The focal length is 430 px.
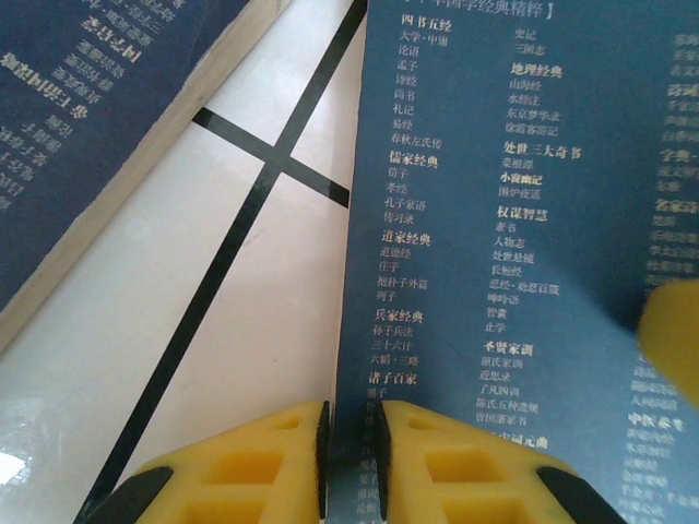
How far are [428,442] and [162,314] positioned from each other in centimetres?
5.9

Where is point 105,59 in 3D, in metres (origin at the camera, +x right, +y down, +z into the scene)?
(-0.044, -0.037, 0.077)

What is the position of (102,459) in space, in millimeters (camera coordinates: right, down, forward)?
(-50, 40, 87)

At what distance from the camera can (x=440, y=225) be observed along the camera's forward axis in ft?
0.306

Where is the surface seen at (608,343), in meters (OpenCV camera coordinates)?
(0.059, 0.018, 0.096)

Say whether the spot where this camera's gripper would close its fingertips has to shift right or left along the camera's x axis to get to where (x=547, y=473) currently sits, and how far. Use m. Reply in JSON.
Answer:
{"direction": "right", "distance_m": 0.028}

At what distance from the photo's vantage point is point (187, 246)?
0.300 ft

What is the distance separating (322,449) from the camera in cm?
8.2

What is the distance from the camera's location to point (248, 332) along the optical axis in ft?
0.311

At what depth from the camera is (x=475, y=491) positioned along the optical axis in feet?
0.193

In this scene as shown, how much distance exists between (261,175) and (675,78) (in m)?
0.095

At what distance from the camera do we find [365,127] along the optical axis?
9.1 centimetres

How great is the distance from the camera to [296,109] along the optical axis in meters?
0.097

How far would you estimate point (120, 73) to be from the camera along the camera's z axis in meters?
0.078

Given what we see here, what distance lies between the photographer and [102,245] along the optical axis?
8.7cm

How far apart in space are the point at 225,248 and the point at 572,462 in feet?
0.297

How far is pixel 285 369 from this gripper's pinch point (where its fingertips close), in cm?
1.9

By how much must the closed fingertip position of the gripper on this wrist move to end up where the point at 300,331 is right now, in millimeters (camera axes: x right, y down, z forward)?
(-12, -19, 4)

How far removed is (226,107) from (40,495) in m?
0.087

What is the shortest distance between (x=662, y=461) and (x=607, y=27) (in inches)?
3.87
